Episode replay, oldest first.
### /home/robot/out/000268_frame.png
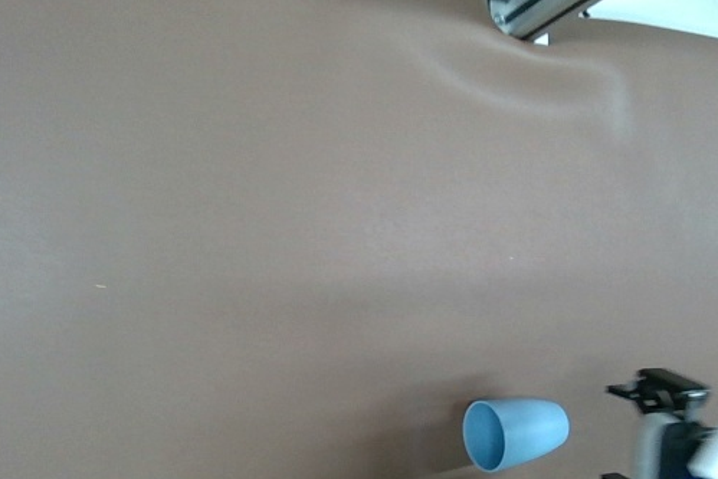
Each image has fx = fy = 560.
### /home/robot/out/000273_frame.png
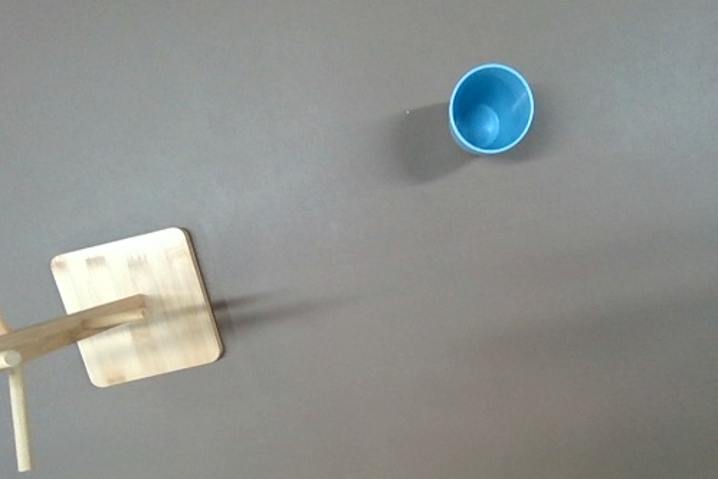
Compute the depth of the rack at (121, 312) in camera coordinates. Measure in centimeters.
About 54.6 cm from the camera.
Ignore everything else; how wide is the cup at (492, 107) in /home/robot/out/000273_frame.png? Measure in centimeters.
Close to 8.7 cm.
